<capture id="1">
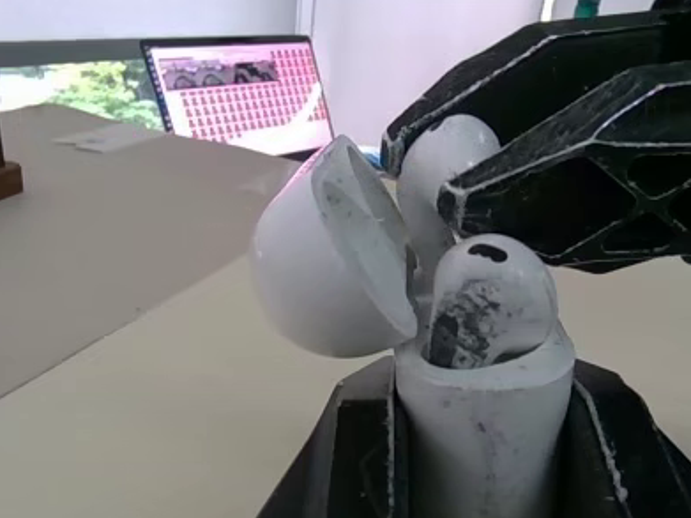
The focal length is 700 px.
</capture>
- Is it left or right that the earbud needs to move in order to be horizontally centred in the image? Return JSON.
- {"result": "left"}
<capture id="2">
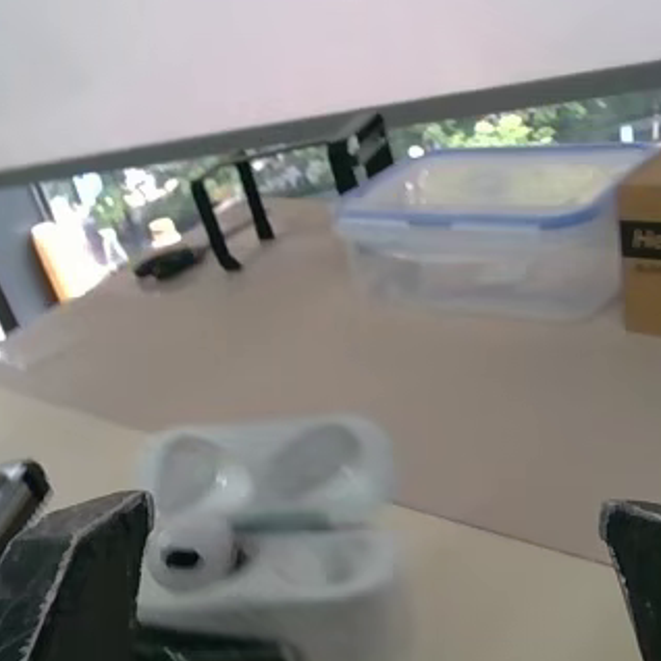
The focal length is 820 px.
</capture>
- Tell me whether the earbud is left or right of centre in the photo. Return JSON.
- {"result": "left"}
